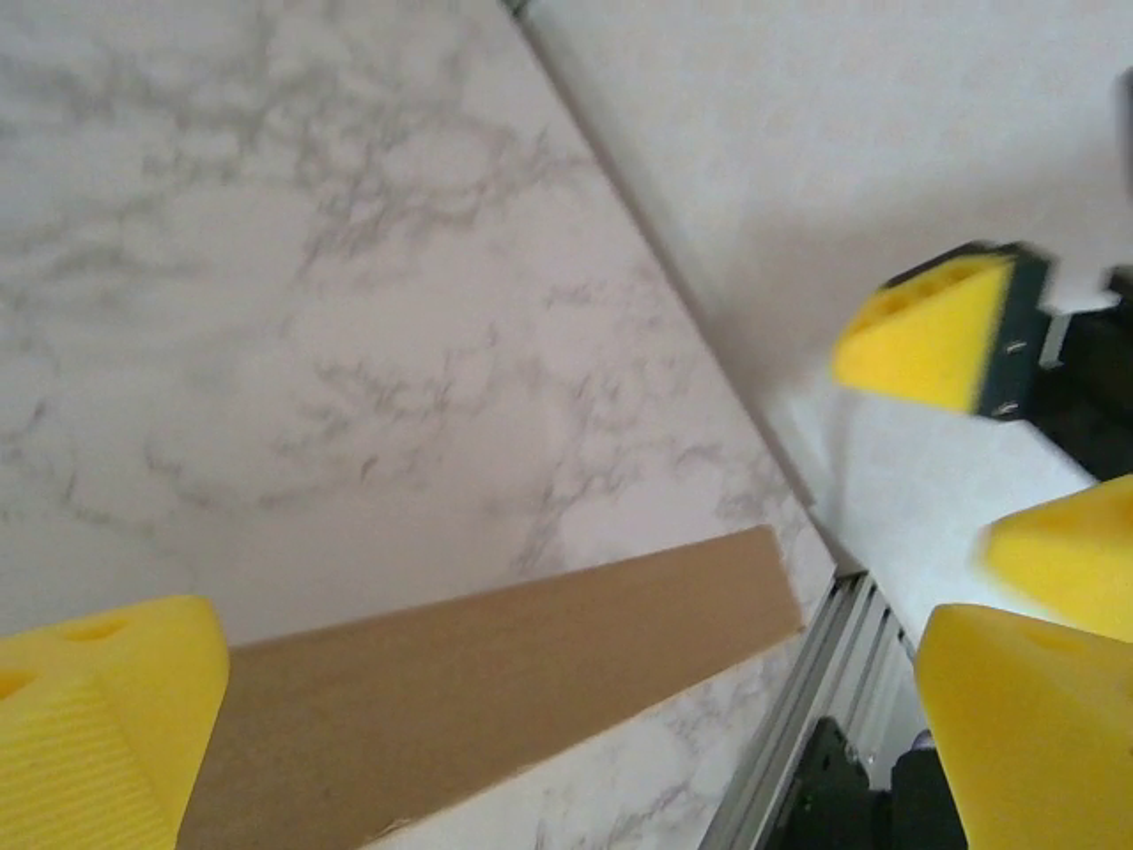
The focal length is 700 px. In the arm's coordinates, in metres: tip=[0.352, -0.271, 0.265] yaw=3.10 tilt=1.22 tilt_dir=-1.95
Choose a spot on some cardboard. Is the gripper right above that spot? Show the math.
Cardboard: pixel (360, 726)
Spot straight below the gripper: (296, 719)
Offset right in the picture: about 0.016 m
Offset up in the picture: about 0.001 m
Picture right, in the arm's axes = (cos(yaw), sin(yaw)) = (cos(3.10), sin(3.10)) = (-0.999, 0.042)
Picture up, in the arm's axes = (-sin(yaw), cos(yaw)) = (-0.042, -0.999)
Move = offset right * picture right + offset up * picture up = 0.016 * (-0.999, 0.042) + 0.001 * (-0.042, -0.999) = (-0.016, 0.000) m
New position = tip + move = (0.352, -0.271) + (-0.016, 0.000) = (0.336, -0.271) m
Length of the move = sqrt((-0.016)^2 + 0.000^2) = 0.016 m
Lined up (within 0.02 m)? 0.016 < 0.02, so yes
